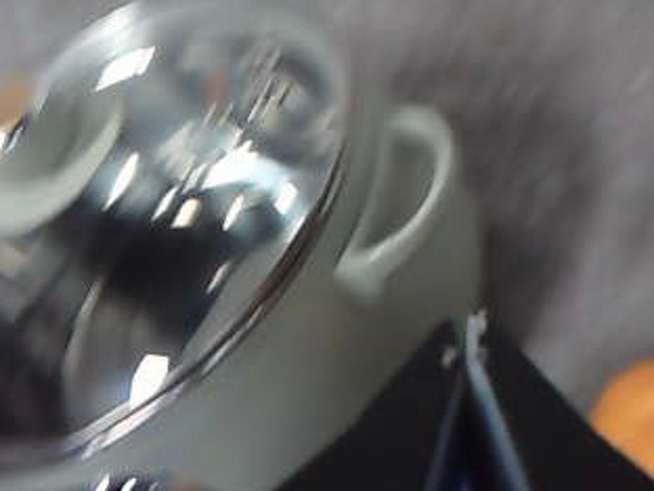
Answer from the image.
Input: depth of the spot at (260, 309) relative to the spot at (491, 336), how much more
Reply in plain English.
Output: Estimated 20.6 centimetres.
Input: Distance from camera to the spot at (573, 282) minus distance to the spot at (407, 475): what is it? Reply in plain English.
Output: 33.7 centimetres farther.
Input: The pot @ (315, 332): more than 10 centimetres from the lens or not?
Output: Yes.
